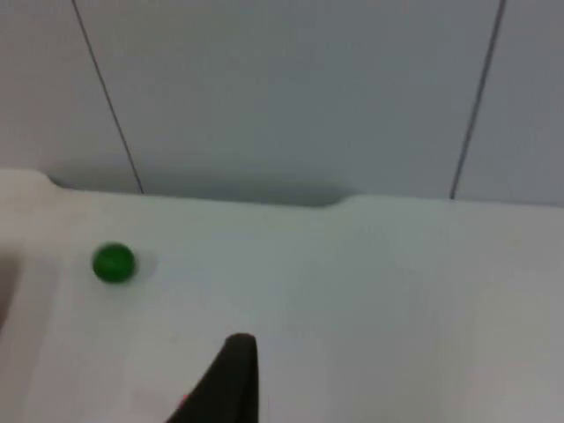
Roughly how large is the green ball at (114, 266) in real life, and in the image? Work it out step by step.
Real size ~ 4.5 cm
Opposite edges: (114, 242), (114, 283)
Size in pixels = 283 - 242 = 41 px
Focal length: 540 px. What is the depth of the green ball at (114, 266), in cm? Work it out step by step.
Distance from the camera = focal length * real size / size in pixels = 540 * 4.5 / 41 = 59.3 cm
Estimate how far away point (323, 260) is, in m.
0.613
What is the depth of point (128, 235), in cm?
65.5
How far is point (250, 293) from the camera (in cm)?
58.8
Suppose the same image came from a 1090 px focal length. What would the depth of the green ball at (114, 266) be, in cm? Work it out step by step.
Distance from the camera = focal length * real size / size in pixels = 1090 * 4.5 / 41 = 119.6 cm
